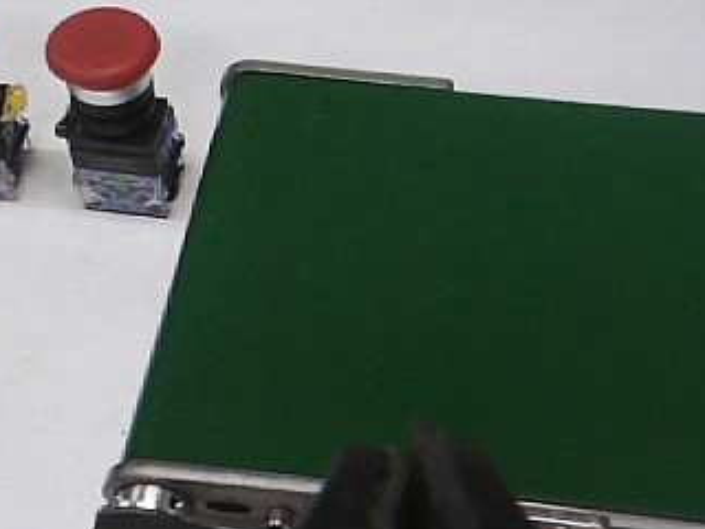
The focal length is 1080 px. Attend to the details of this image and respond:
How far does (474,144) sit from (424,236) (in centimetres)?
4.3

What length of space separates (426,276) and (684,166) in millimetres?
97

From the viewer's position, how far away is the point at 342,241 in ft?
1.092

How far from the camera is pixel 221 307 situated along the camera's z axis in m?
0.318

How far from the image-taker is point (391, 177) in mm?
348

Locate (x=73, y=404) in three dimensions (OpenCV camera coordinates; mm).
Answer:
(-95, 48, 374)

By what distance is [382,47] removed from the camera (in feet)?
1.596

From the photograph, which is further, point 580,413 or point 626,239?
point 626,239

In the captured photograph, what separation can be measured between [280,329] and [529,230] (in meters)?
0.085

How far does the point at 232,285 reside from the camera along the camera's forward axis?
0.323 meters

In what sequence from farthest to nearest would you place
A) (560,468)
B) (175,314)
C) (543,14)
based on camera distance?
1. (543,14)
2. (175,314)
3. (560,468)

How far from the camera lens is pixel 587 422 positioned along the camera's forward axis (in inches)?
11.51

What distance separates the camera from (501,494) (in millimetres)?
97

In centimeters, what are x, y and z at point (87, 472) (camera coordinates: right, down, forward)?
(-8.7, 6.8, 35.9)

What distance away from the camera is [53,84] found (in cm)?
47.1

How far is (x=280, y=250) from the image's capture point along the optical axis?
331 millimetres

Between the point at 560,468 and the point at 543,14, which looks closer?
the point at 560,468

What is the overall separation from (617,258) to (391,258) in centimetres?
7.0

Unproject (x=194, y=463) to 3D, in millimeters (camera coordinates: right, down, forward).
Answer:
(-41, 52, 286)

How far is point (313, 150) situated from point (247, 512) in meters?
0.124

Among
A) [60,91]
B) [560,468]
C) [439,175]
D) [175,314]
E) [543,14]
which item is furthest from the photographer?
[543,14]

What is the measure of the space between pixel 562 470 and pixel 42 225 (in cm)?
23.4

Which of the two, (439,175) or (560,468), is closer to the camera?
(560,468)
